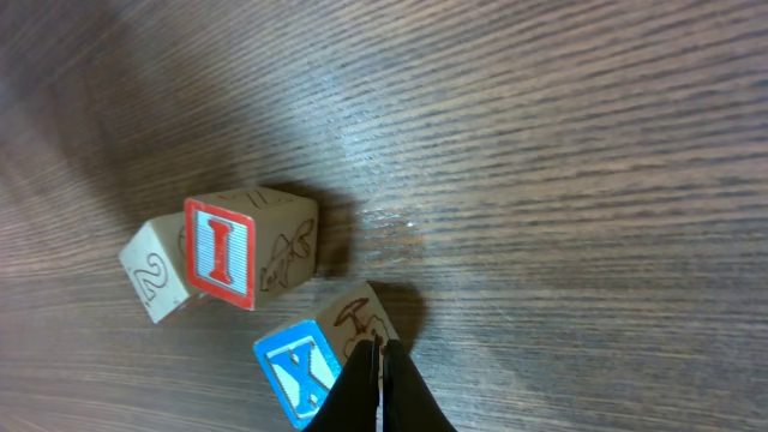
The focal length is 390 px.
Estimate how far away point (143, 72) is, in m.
0.166
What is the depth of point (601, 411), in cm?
10.5
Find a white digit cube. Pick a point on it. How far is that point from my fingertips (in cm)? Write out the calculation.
Where the fingertips would meet: pixel (379, 357), depth ≈ 9.5 cm
White digit cube: pixel (153, 252), depth ≈ 13.3 cm
Ahead = object depth - fingertip depth = 13.3 - 9.5 = 3.8 cm
Right of the fingertips ≈ -7.8 cm
Down from the fingertips ≈ -2.2 cm
Distance = sqrt(ahead^2 + right^2 + down^2) = sqrt(3.8^2 + (-7.8)^2 + (-2.2)^2) = 9.0 cm
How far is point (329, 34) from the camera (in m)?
0.122
